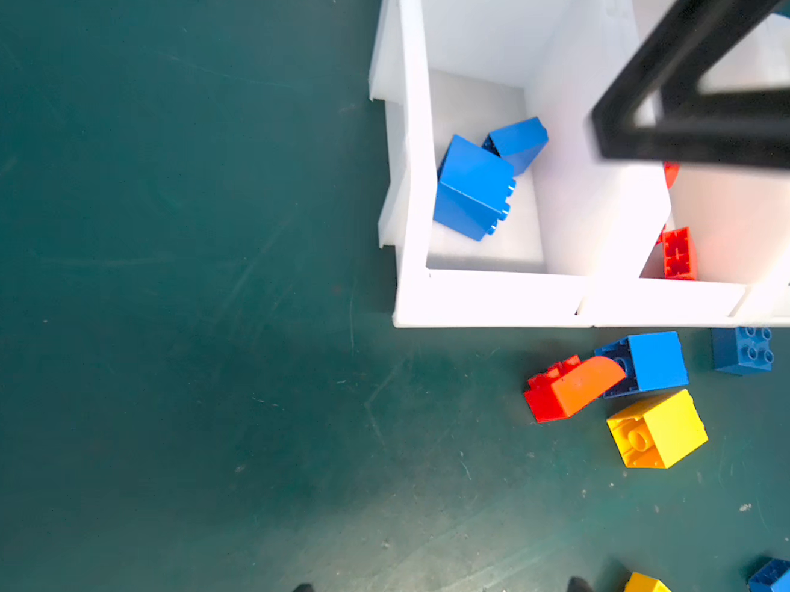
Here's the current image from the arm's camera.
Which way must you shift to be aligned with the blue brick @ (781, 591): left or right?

Easy: right.

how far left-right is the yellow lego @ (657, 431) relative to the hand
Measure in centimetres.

From here, 12.6 centimetres right.

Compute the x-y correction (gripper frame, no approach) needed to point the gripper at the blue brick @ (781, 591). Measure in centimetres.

The gripper should go 22.2 centimetres right and 15.8 centimetres down.

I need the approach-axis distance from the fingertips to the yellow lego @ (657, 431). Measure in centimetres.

About 12.5 centimetres, forward only.

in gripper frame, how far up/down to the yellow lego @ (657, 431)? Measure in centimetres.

Shift 5.4 centimetres down.

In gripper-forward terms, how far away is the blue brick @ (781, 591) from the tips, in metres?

Around 0.103 metres forward.

